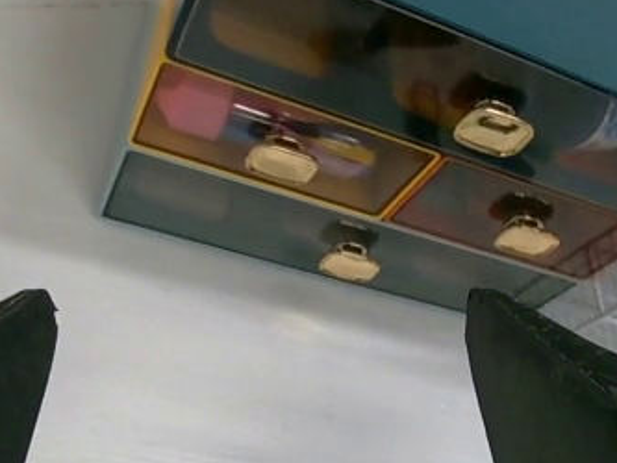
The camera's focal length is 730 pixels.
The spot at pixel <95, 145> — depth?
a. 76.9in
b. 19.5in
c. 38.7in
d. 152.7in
b.

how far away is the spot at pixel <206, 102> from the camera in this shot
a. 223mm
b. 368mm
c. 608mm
b.

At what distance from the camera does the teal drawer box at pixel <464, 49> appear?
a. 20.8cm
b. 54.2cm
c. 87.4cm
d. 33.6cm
d.

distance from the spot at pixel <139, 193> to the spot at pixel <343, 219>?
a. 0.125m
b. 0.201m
a.

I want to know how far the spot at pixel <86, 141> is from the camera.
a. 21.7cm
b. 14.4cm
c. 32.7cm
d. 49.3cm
d.

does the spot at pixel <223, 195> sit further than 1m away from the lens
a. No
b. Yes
a.

